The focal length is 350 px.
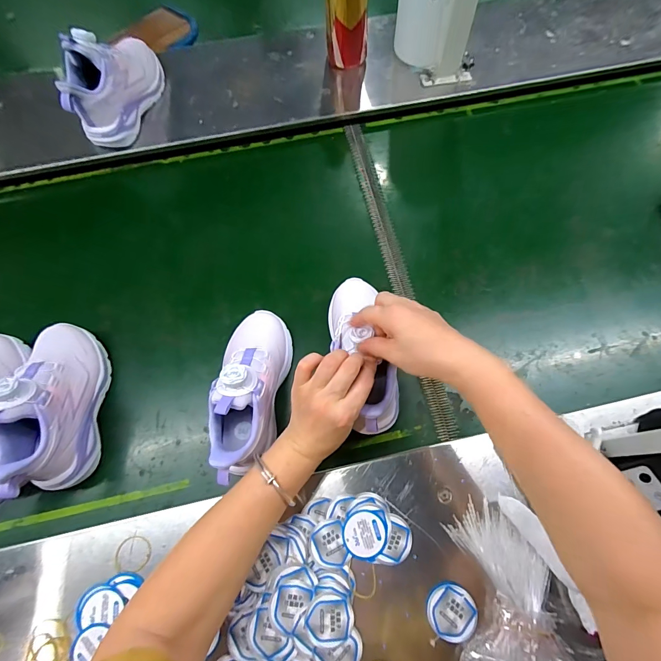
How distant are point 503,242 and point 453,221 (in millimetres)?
84

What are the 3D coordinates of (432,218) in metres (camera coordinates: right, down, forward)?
(0.166, -0.178, 0.566)

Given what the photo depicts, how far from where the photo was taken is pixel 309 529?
36.7 centimetres

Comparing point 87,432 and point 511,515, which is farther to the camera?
point 87,432

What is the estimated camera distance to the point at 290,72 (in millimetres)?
665

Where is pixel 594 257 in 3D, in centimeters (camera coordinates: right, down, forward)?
(40.5, -11.0, 52.1)

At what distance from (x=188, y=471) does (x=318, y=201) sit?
1.449ft

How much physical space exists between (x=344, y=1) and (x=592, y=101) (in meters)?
0.47

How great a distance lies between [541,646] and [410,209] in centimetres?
57.2

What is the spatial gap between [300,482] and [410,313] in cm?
20.4

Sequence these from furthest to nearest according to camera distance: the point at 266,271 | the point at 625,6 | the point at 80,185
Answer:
the point at 625,6 → the point at 80,185 → the point at 266,271

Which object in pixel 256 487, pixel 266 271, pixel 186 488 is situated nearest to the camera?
pixel 256 487

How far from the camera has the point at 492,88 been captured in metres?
0.64

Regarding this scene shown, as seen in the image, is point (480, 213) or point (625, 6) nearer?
point (480, 213)

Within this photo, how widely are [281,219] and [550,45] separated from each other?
23.52 inches

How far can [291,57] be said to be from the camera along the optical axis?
0.68 meters

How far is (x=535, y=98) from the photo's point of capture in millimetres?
653

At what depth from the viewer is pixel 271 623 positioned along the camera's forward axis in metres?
0.33

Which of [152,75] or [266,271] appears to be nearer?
[266,271]

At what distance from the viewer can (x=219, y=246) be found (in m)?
0.55

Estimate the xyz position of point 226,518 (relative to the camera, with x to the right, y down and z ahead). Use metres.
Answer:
(-0.097, 0.178, 0.320)

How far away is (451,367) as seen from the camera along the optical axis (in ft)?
0.94

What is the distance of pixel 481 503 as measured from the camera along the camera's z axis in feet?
1.21
